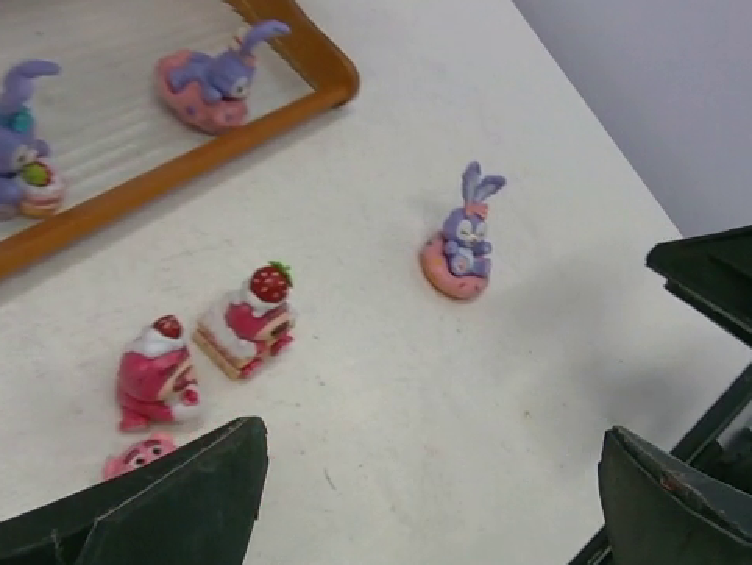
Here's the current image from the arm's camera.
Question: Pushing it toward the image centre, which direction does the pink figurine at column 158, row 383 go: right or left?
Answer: Right.

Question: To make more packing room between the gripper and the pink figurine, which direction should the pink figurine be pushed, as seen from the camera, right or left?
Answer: Left.

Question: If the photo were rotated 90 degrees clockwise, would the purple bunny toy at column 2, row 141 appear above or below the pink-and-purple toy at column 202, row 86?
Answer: Above.

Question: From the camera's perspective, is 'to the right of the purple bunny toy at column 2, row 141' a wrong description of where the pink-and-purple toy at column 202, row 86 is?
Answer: No.

